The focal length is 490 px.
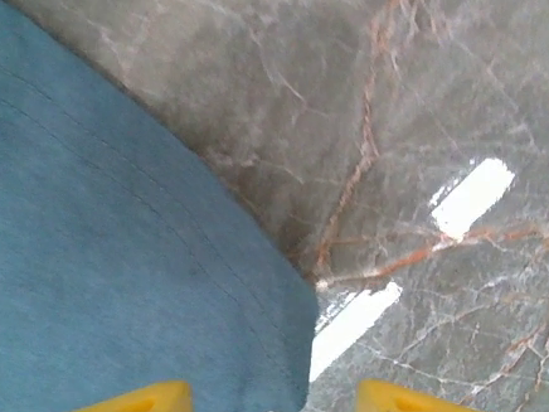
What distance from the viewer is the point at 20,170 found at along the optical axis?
11.6cm

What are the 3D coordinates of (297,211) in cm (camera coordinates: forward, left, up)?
(11.8, -0.6, -0.1)

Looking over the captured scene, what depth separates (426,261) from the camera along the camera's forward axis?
121 millimetres

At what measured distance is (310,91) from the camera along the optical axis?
0.110 meters

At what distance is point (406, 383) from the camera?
0.131 meters

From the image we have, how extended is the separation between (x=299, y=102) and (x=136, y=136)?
38 millimetres

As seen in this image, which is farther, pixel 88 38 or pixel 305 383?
pixel 305 383

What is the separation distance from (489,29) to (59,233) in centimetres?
10.9

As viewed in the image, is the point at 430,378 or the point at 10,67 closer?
the point at 10,67

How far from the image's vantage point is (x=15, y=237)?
4.74 inches

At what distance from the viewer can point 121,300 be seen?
0.408 ft

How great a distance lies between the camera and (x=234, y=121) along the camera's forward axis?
0.112 meters

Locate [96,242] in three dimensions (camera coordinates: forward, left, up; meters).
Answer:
(0.120, 0.044, -0.009)

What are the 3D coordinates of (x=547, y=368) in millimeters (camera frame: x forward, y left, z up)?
(129, -72, -43)

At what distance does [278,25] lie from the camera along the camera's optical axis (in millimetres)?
107

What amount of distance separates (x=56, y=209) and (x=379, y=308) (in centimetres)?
8.4

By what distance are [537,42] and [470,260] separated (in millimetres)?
51

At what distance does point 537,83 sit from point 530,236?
1.42 inches

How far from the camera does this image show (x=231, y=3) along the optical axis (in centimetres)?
10.5

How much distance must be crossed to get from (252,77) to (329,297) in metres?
0.057
